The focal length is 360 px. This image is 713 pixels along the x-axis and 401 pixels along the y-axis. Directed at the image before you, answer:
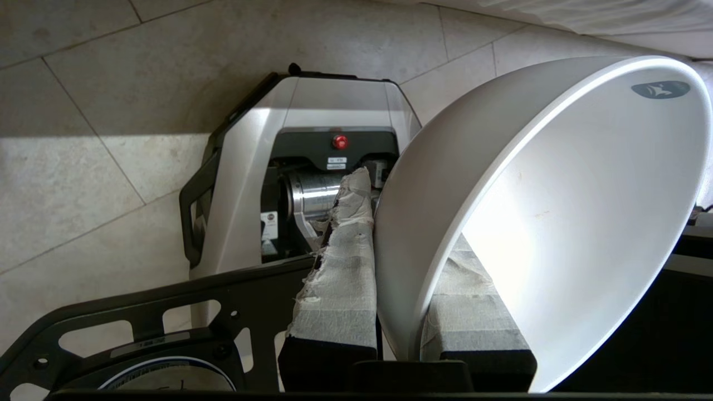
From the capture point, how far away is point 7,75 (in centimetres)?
64.3

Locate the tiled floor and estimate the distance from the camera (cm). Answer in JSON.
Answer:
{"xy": [84, 167], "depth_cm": 74.2}

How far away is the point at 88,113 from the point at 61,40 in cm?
13.5

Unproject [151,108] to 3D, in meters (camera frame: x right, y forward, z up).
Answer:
(-0.440, 0.763, 0.208)

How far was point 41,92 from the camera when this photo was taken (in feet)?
2.203

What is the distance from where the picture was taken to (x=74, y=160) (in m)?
0.730

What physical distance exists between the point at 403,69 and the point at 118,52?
2.244 ft

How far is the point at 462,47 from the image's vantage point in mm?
1081

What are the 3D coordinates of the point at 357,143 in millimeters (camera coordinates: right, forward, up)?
(1, 743, 129)

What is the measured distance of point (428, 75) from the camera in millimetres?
1058

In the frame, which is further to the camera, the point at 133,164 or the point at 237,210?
the point at 133,164

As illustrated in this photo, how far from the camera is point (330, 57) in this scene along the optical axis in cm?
90.7

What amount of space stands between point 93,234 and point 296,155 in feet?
1.654

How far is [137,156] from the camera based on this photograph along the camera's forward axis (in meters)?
0.780

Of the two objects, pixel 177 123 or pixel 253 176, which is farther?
pixel 177 123

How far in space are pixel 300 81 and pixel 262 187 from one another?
0.208 metres

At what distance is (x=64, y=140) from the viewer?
2.333 feet

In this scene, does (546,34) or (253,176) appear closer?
(253,176)

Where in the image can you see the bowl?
(557, 223)
